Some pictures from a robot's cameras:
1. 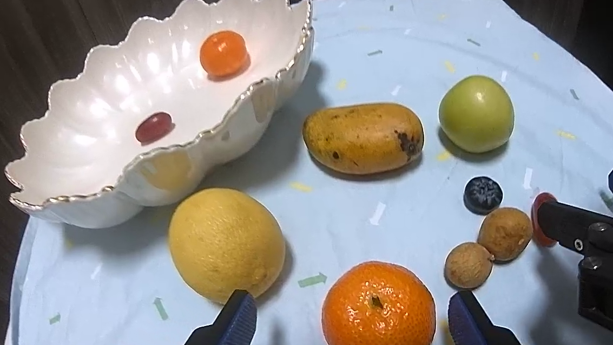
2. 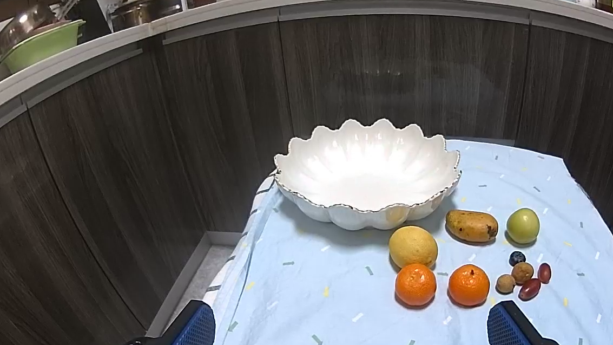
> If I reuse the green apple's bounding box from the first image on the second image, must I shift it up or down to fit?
down
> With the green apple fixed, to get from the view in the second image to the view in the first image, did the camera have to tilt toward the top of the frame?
no
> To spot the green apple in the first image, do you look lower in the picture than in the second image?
no
